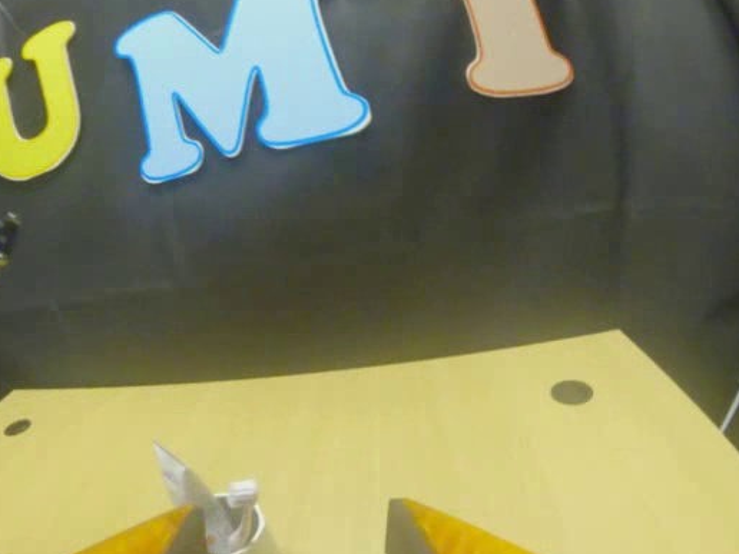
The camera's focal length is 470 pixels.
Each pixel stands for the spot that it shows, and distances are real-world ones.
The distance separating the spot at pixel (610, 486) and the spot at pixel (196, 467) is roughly 426 mm.
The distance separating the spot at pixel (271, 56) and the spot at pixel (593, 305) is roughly 571 mm.
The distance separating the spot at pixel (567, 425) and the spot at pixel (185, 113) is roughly 654 mm.
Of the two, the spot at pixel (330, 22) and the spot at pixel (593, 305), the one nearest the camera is the spot at pixel (330, 22).
